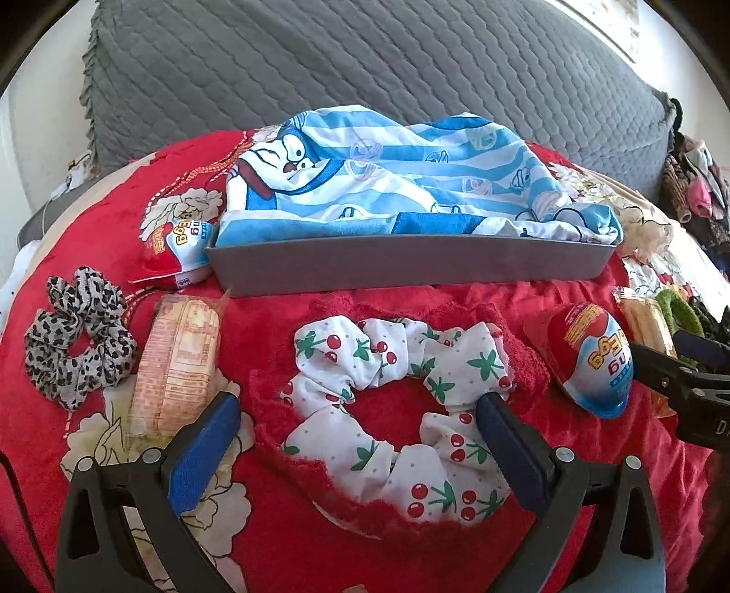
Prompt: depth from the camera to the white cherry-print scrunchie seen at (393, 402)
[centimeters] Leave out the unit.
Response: 11.9

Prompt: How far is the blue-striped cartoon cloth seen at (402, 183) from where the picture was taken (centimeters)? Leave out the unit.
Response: 20.0

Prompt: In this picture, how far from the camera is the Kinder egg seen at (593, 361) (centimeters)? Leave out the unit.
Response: 9.7

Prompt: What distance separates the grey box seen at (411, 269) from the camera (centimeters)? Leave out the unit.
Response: 16.1

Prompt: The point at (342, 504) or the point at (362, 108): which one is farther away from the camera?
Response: point at (362, 108)

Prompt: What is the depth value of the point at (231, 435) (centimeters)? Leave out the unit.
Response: 9.9

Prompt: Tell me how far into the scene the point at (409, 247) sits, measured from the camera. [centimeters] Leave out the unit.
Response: 15.0

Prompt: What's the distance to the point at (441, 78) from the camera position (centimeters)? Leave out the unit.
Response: 44.7

